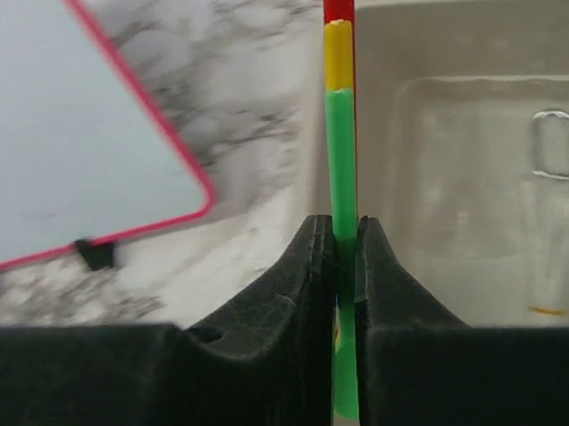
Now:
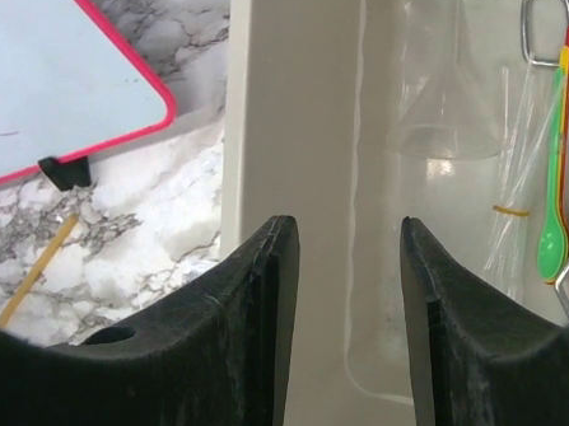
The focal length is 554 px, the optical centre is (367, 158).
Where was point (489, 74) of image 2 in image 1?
[503, 182]
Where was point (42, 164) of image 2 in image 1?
[78, 244]
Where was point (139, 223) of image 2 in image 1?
[163, 305]
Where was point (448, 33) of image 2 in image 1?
[467, 145]
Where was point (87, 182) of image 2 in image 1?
[112, 264]
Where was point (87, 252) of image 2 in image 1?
hidden
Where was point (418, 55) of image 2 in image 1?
[439, 162]
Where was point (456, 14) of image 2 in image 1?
[474, 129]
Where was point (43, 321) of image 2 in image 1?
hidden
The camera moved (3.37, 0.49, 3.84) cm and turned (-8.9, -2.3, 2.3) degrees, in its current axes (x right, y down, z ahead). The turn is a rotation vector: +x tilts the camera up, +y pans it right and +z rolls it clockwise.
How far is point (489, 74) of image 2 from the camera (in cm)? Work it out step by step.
Match in image 1: (503, 182)
Lens distortion: small
Without the rotation = (503, 182) rotated by (8.9, 2.3, -2.3) degrees = (527, 89)
Parallax in x = 527 - 489 = 38 px
Pixels from centre = 527 - 367 = 160 px
Depth = (focal length * move right - pixels from centre * move ahead) / parallax = (554 * 3.37 - 160 * 3.84) / 38 = (1866.98 - 614.4) / 38 = 1252.58 / 38 = 33.0 cm
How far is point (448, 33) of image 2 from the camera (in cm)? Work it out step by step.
Match in image 1: (467, 145)
Lens distortion: small
Without the rotation = (467, 145) rotated by (8.9, 2.3, -2.3) degrees = (490, 53)
Parallax in x = 490 - 448 = 42 px
Pixels from centre = 490 - 367 = 123 px
Depth = (focal length * move right - pixels from centre * move ahead) / parallax = (554 * 3.37 - 123 * 3.84) / 42 = (1866.98 - 472.32) / 42 = 1394.66 / 42 = 33.2 cm
